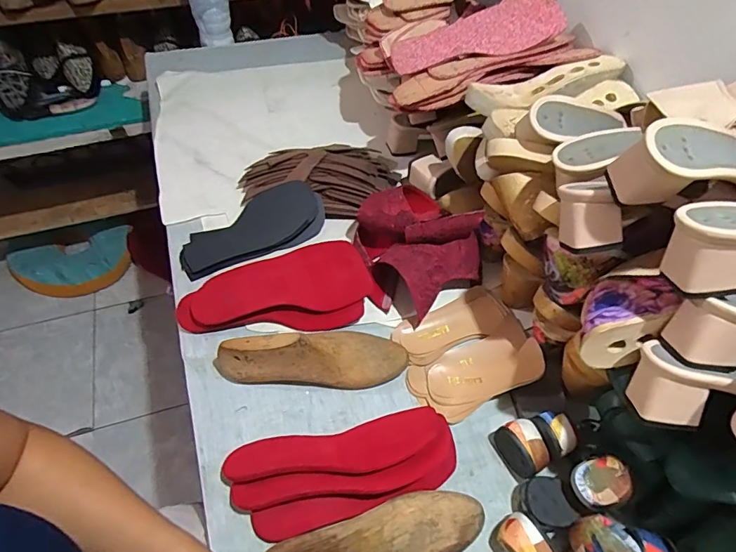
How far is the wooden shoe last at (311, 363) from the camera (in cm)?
57.2
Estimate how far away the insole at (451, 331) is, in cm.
63.9
